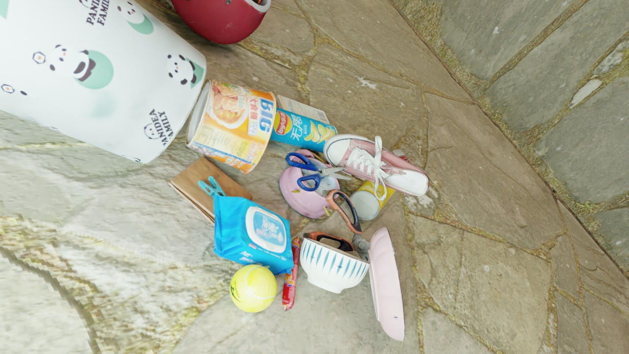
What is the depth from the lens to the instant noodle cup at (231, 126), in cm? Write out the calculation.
Opposite edges: (271, 92), (242, 172)
True size across the line of sight ≈ 14.4 cm
Size in the image = √((271 − 242)² + (172 − 92)²) = 85 px
Focal length ≈ 450 px
Depth = focal length × true size / size in the image = 450 × 14.4 / 85 = 76.2 cm
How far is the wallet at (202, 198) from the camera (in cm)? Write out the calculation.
Opposite edges: (203, 156), (249, 199)
True size across the line of sight ≈ 10.2 cm
Size in the image = √((249 − 203)² + (199 − 156)²) = 63 px
Depth = focal length × true size / size in the image = 450 × 10.2 / 63 = 72.9 cm
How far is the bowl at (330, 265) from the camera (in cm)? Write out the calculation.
Opposite edges: (300, 250), (365, 276)
True size across the line of sight ≈ 11.5 cm
Size in the image = √((365 − 300)² + (276 − 250)²) = 70 px
Depth = focal length × true size / size in the image = 450 × 11.5 / 70 = 73.9 cm
